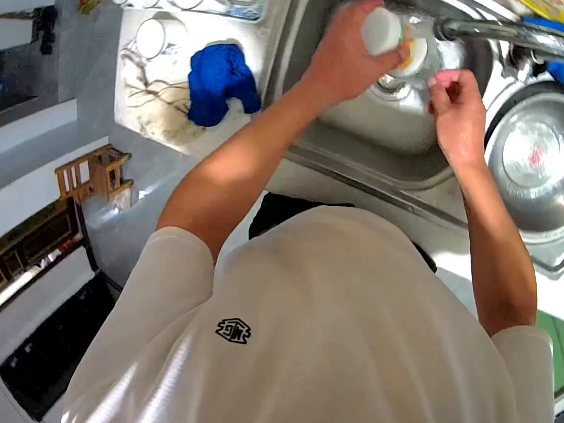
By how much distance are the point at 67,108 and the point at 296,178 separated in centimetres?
182.2

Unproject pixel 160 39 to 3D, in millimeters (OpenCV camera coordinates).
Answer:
(-231, -315, 446)

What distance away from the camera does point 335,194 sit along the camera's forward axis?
0.55 m

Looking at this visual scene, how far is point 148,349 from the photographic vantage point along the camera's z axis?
17.3 centimetres

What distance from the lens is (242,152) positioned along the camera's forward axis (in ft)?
1.02

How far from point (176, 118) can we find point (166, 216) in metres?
0.34

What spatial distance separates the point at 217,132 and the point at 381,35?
0.39m

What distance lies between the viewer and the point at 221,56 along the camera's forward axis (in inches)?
17.97

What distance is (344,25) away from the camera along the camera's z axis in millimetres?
310

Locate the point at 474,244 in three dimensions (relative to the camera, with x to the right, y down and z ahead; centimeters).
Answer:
(25.5, 4.7, 33.0)

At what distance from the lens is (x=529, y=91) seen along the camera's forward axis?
12.66 inches

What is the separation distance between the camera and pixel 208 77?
47.2 centimetres

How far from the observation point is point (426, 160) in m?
0.58

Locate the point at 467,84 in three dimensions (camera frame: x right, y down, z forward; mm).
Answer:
(234, -159, 292)

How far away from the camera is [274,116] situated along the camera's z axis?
32.2 centimetres

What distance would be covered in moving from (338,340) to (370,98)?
21.36 inches
